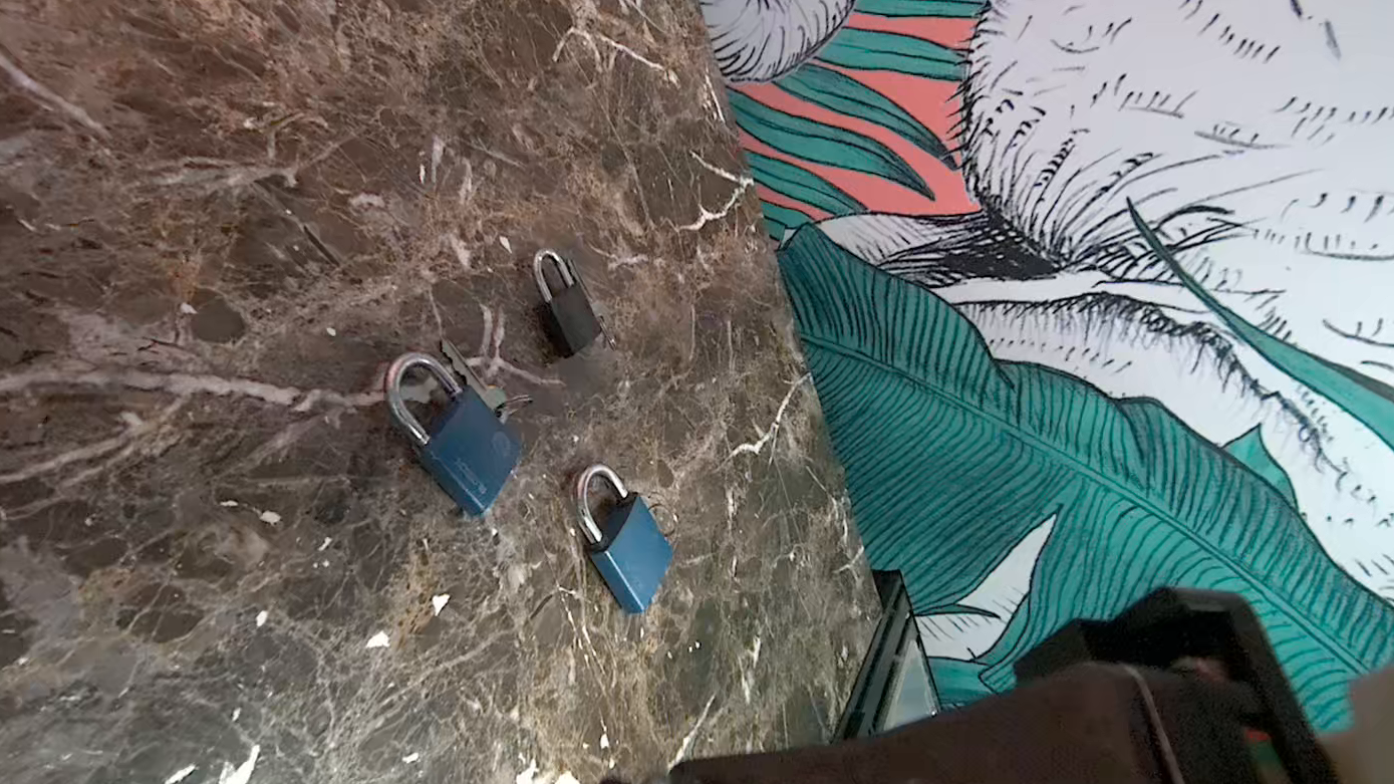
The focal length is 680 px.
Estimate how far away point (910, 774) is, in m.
0.110
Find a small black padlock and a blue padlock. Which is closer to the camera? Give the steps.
Small black padlock: at (574, 325), depth ≈ 34.5 cm
Blue padlock: at (467, 451), depth ≈ 26.8 cm
Compare the depths: 26.8 < 34.5
Closer: blue padlock
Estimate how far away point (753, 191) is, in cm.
61.3
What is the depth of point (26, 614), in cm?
16.5
